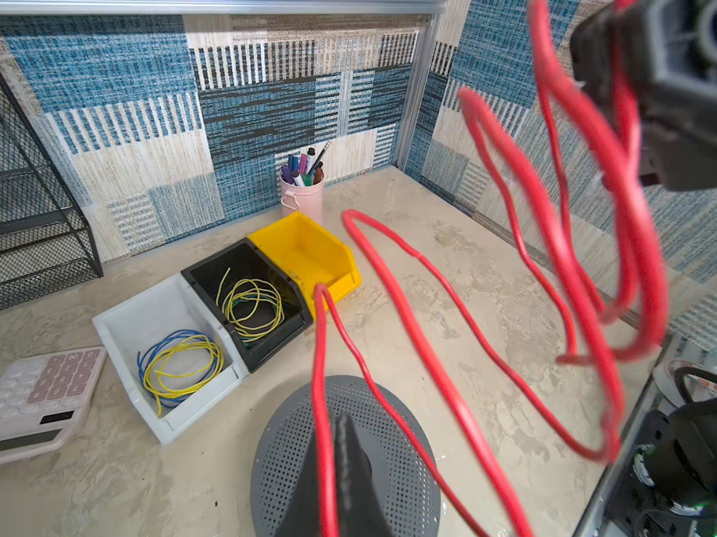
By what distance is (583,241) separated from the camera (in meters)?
0.69

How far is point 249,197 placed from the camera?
2.279 feet

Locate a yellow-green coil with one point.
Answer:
[250, 307]

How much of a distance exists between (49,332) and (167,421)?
0.28 metres

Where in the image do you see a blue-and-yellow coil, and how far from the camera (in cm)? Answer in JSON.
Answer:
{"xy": [179, 367], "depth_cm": 42.5}

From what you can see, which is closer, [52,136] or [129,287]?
[52,136]

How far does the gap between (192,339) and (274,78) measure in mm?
483

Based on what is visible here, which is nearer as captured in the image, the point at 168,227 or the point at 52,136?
the point at 52,136

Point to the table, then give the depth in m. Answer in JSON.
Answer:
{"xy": [505, 287], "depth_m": 0.648}

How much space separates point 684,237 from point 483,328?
14.69 inches

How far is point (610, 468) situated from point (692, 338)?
360mm

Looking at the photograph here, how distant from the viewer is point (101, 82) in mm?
412

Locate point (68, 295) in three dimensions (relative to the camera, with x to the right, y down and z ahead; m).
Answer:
(-0.502, 0.043, 0.486)

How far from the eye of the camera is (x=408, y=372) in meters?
0.49

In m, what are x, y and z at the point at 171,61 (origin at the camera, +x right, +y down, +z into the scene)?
(-0.300, -0.312, 0.453)

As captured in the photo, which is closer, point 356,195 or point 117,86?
point 117,86

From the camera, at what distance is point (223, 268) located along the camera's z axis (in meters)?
0.50

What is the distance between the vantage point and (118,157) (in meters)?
0.48

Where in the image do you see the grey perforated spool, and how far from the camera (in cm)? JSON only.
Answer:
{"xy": [399, 464], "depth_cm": 34.1}

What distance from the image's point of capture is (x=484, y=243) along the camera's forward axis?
734mm

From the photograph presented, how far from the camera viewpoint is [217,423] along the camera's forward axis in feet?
1.30
